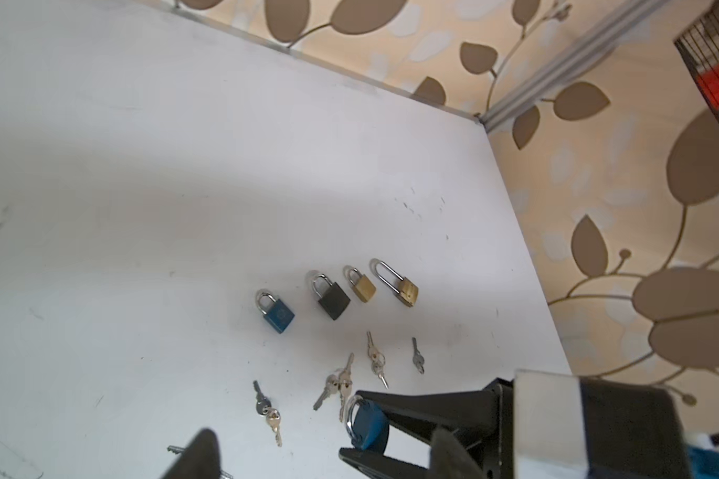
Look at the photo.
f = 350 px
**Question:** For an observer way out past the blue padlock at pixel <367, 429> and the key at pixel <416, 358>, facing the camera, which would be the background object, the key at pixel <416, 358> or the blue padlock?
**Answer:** the blue padlock

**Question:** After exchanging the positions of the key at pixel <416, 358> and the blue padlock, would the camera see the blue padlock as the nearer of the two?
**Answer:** no

